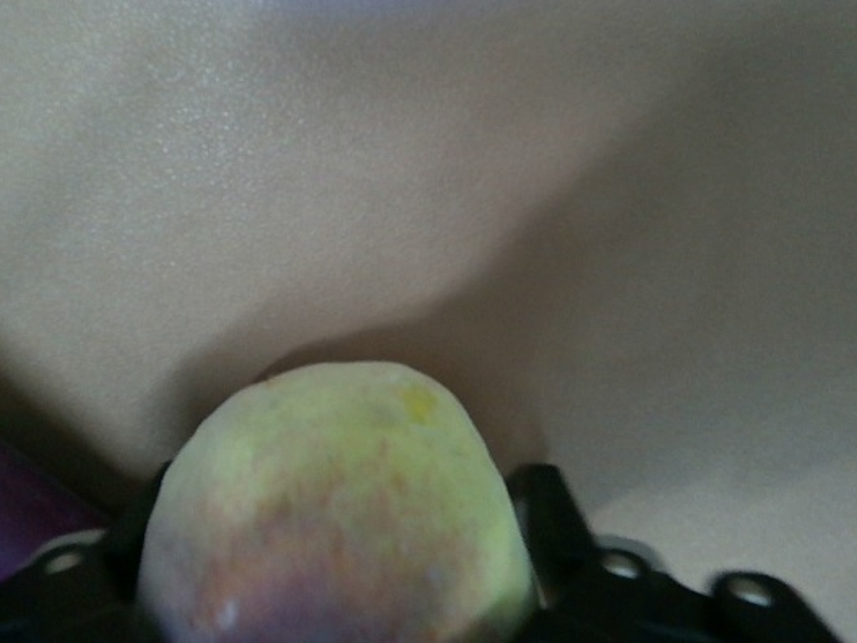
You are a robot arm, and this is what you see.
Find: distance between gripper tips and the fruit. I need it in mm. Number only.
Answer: 61
